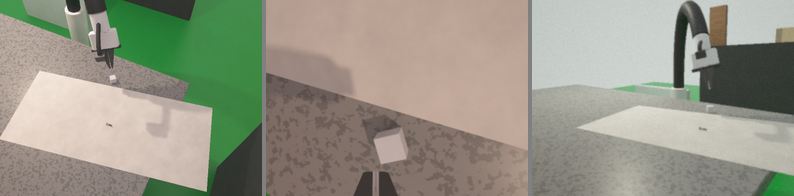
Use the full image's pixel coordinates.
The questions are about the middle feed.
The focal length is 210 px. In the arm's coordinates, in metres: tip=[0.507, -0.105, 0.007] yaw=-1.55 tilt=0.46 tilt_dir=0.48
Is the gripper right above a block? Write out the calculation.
Block: pixel (391, 145)
Spot straight below the gripper: (392, 139)
Error right in the picture ~ -0.001 m
Error up in the picture ~ -0.005 m
Picture right, in the arm's axes = (cos(yaw), sin(yaw)) = (cos(-1.55), sin(-1.55)) = (0.021, -1.000)
Picture up, in the arm's axes = (-sin(yaw), cos(yaw)) = (1.000, 0.021)
Move = error right * picture right + error up * picture up = -0.001 * (0.021, -1.000) + (-0.005) * (1.000, 0.021) = (-0.005, 0.001) m
Goal = tip + move = (0.507, -0.105) + (-0.005, 0.001) = (0.502, -0.104) m
Distance to move = sqrt((-0.005)**2 + 0.001**2) = 0.005 m
Lined up (within 0.02 m)? 0.005 < 0.02, so yes
